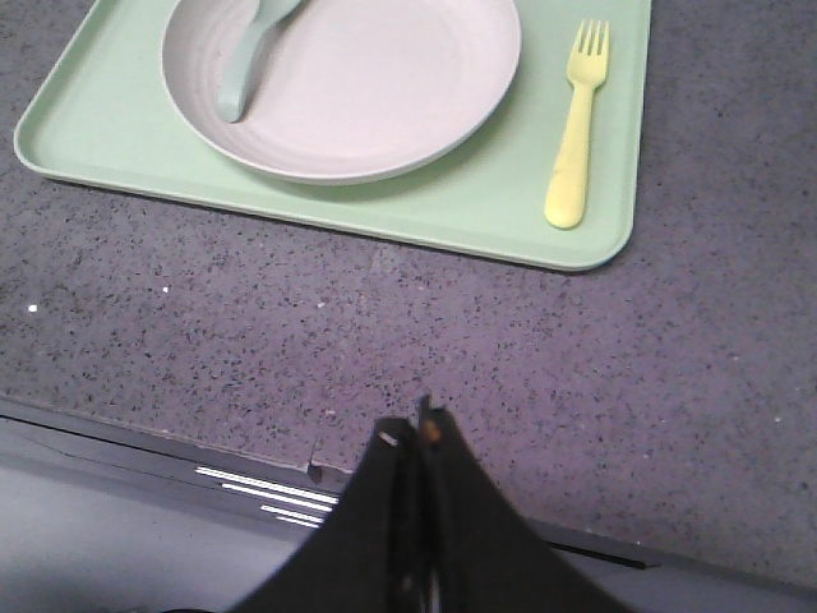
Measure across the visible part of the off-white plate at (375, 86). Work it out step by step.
Physical span ≈ 20.1 cm
Edge pixels: (169, 91), (504, 91)
Span in the image = 504 - 169 = 335 px
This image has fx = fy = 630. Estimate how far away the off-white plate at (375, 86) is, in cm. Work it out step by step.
Distance = focal length * physical span / span in the image = 630 * 20.1 / 335 = 37.8 cm
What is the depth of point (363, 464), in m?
0.09
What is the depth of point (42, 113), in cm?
40.5
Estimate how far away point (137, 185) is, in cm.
37.3
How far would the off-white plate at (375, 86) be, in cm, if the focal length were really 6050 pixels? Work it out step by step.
Distance = focal length * physical span / span in the image = 6050 * 20.1 / 335 = 363.0 cm
